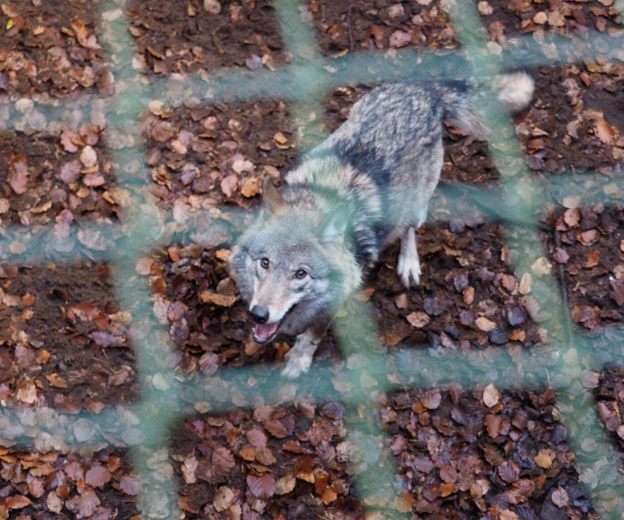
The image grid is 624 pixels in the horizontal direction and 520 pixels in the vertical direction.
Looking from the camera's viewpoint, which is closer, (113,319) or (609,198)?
(113,319)

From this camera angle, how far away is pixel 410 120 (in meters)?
4.15

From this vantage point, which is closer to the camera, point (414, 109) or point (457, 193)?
point (414, 109)

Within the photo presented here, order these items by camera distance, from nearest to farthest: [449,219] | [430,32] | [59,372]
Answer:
1. [59,372]
2. [449,219]
3. [430,32]

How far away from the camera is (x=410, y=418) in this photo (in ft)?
13.8

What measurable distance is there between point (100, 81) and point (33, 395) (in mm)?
2616

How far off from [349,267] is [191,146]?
1.96 m

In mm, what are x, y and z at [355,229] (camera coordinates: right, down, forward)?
(248, -176, 3842)

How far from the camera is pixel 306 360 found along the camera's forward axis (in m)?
4.30

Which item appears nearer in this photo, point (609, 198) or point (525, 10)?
point (609, 198)

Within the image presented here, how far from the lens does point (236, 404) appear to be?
163 inches

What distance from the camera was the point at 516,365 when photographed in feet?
14.5

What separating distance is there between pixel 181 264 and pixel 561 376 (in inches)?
104

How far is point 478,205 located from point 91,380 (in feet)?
9.99

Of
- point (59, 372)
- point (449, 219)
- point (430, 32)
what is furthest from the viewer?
point (430, 32)

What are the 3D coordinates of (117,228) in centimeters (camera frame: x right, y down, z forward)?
(-136, -22, 466)

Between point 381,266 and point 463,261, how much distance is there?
0.59 meters

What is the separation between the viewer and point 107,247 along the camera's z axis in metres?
4.56

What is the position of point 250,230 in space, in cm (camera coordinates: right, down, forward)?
(-35, -17, 385)

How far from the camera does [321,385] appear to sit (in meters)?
4.30

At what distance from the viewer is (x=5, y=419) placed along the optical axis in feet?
12.8

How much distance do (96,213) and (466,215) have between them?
8.91 feet

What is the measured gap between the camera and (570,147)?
17.7 feet
